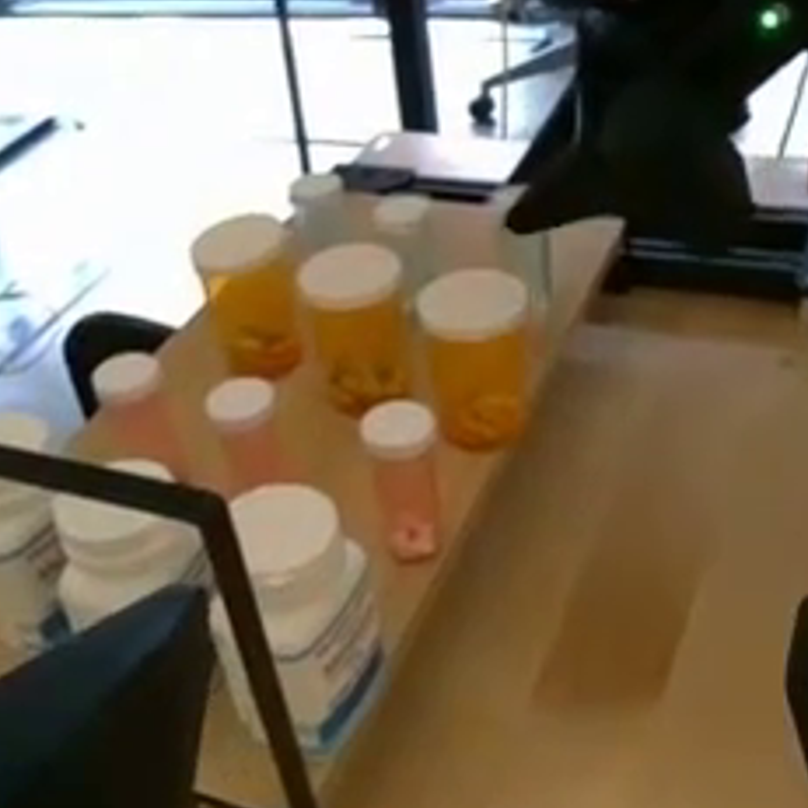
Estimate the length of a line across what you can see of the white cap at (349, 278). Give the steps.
True size ≈ 4.4 cm
Opposite edges: (299, 278), (400, 278)
Size in pixels = 400 − 299 = 101 px
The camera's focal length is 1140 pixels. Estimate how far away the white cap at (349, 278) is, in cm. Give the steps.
Distance from the camera = focal length × true size ÷ size in pixels = 1140 × 4.4 ÷ 101 = 49.7 cm
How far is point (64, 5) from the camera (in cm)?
380.0
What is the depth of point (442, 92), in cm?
286.3
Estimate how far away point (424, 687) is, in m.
0.451
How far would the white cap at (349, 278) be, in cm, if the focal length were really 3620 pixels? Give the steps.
Distance from the camera = focal length × true size ÷ size in pixels = 3620 × 4.4 ÷ 101 = 157.7 cm
